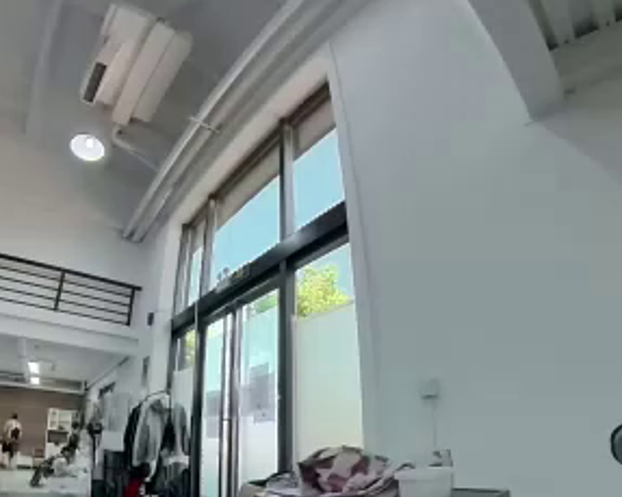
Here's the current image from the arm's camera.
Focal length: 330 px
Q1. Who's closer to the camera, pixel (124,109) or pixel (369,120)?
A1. Pixel (369,120).

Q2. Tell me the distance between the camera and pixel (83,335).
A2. 15.1 feet.

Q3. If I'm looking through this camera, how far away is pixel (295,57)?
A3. 12.8 feet.

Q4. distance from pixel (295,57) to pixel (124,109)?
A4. 8.6 feet.

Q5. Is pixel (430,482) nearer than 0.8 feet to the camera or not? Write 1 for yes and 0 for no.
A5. 0

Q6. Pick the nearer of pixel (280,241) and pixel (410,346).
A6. Pixel (410,346).

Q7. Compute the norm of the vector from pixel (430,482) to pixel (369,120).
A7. 8.3 feet.

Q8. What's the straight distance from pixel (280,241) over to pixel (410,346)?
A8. 6.4 feet.

